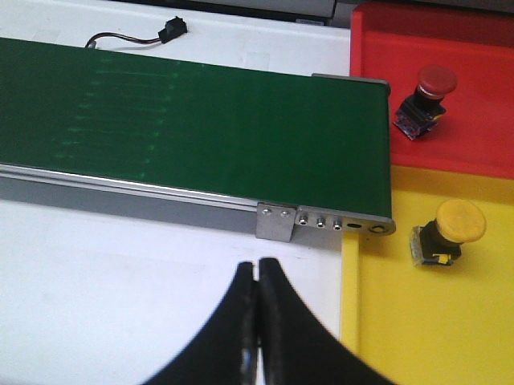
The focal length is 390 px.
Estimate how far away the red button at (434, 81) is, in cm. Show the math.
True size ≈ 3.5 cm
Edges: (418, 81), (456, 81)
Size in pixels = 456 - 418 = 38 px
Distance = focal length * true size / size in pixels = 390 * 3.5 / 38 = 35.9 cm
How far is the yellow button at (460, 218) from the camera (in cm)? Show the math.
True size ≈ 3.6 cm
Edges: (460, 200), (460, 242)
Size in pixels = 242 - 200 = 42 px
Distance = focal length * true size / size in pixels = 390 * 3.6 / 42 = 33.4 cm
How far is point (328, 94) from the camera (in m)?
0.39
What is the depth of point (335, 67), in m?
0.51
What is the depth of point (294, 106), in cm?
37.8
